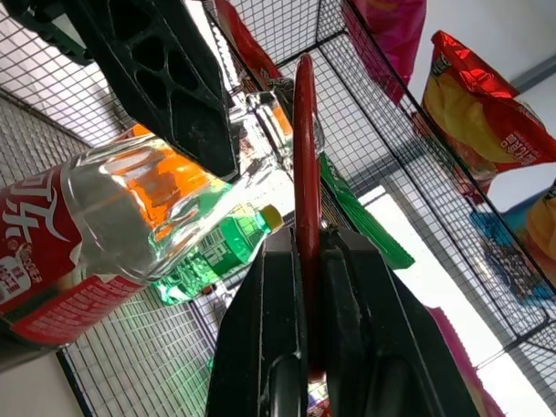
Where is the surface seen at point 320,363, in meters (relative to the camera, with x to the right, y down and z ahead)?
(0.009, 0.031, 0.072)

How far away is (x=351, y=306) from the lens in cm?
6.6

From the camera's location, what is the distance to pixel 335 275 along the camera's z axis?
0.237 ft

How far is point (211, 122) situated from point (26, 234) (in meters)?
0.063

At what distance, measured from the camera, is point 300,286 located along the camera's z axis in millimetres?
70

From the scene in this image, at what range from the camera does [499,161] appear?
31.1 cm

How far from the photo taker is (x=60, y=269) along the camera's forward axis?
4.05 inches

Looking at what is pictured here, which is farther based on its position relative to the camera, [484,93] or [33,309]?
[484,93]

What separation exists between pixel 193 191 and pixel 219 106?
3.0 cm

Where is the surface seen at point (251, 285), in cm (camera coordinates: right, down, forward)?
(-0.5, 1.5, 7.0)

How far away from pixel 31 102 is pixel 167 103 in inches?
13.06

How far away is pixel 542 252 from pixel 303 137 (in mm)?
356

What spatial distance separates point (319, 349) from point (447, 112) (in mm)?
324

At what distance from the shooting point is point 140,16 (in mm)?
82

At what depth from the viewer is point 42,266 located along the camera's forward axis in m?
0.102

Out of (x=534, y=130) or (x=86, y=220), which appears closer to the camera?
(x=86, y=220)

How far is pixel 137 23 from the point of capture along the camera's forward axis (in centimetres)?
8.2

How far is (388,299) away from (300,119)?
4.4 centimetres

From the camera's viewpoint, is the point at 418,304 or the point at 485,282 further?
the point at 485,282

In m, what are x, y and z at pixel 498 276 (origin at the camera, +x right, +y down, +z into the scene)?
(0.262, 0.080, 0.427)

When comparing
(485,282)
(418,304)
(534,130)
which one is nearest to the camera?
(418,304)

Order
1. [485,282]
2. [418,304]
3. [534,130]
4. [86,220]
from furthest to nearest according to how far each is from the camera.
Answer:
[485,282] → [534,130] → [86,220] → [418,304]

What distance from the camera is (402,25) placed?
1.188ft
